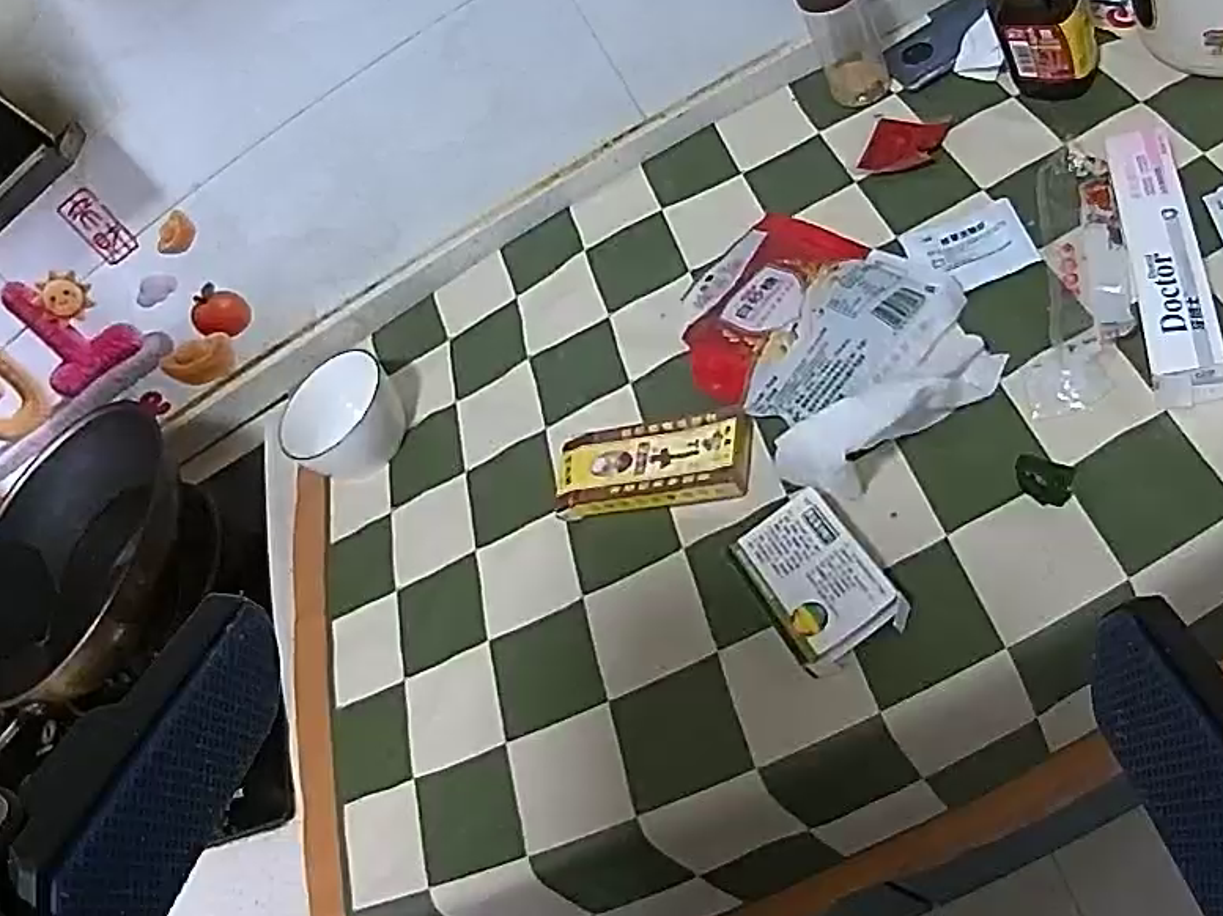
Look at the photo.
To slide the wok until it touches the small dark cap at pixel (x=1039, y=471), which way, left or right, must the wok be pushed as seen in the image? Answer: right
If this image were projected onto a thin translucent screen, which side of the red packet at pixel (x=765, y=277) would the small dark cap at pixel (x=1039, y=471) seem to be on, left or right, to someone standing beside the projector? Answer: right
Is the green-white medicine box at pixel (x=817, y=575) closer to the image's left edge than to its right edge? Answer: no
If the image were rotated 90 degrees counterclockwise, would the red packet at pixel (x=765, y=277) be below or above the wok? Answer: above
